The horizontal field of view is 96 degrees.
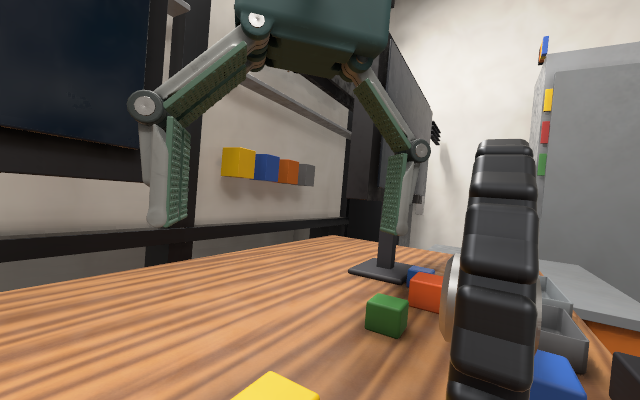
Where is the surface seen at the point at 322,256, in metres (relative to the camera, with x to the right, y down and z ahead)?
(0.009, 0.205, 1.050)

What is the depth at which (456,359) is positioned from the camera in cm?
12.2

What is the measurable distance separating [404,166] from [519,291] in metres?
0.13

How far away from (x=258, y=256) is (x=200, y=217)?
504mm

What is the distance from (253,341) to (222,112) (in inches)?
47.23

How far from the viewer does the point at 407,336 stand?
481 millimetres

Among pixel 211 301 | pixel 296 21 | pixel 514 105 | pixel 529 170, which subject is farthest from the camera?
pixel 514 105

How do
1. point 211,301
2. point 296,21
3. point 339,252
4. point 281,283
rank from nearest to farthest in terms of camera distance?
1. point 296,21
2. point 211,301
3. point 281,283
4. point 339,252

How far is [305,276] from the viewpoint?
2.557 feet

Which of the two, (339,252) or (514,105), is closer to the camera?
(339,252)

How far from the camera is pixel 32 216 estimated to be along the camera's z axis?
2.726 feet

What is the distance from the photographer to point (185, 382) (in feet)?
1.07

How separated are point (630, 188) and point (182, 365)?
247.1 centimetres

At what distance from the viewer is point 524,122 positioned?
2664mm

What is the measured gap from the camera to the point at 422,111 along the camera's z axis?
36.90 inches

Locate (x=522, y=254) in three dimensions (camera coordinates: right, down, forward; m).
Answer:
(0.085, 0.023, 0.122)

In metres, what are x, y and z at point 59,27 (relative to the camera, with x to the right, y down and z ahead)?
(-0.186, -0.123, 0.206)

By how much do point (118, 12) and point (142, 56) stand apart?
3.4cm

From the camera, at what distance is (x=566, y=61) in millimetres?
1938

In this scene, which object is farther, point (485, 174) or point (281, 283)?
point (281, 283)

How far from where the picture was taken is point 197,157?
1.23 metres

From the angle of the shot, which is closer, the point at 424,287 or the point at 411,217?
the point at 424,287

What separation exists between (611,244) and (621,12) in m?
2.01
